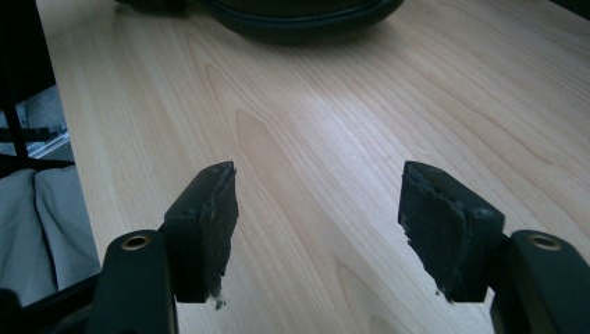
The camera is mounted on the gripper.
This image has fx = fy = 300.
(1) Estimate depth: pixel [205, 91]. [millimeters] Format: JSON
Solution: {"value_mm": 238}
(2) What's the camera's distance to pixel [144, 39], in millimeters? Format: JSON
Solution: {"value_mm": 280}
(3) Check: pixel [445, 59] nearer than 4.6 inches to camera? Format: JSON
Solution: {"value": false}
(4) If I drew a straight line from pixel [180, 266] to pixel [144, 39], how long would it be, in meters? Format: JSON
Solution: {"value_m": 0.279}
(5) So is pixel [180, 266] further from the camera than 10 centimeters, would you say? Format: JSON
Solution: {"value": false}
